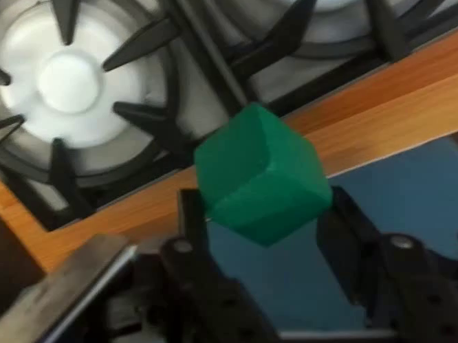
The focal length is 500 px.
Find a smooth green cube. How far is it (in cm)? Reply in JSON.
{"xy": [264, 175], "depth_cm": 13.8}
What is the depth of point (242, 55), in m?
0.225
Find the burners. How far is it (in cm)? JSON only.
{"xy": [69, 82], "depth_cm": 24.9}
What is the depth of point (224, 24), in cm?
22.8
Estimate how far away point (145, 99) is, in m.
0.255
